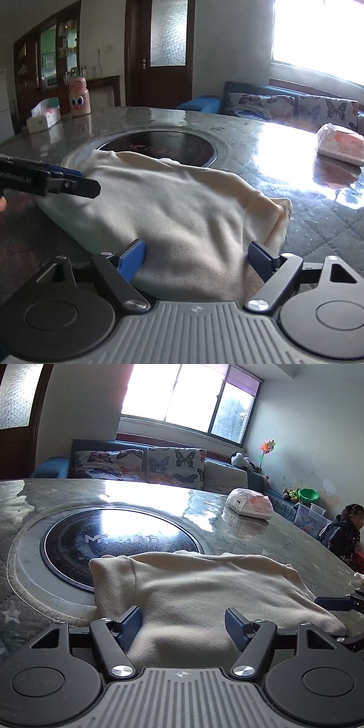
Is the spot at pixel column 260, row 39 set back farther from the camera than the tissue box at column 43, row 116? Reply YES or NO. YES
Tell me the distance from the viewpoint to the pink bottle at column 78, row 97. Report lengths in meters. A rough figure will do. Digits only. 0.66
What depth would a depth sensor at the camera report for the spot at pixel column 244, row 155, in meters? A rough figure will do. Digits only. 0.36
